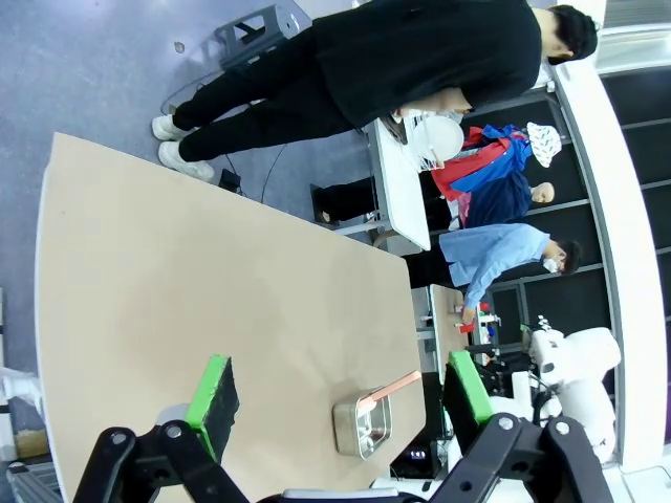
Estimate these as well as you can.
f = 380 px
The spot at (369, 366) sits 880 mm from the camera.
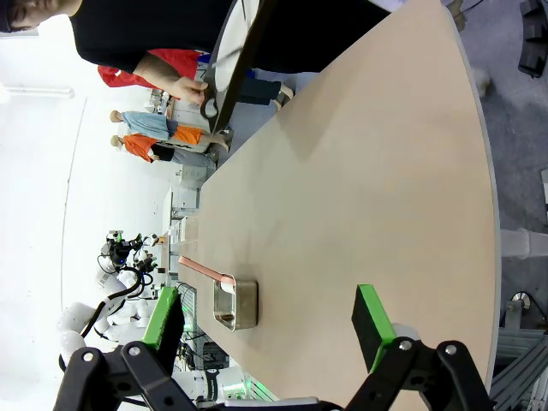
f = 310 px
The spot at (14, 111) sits 3162 mm from the camera.
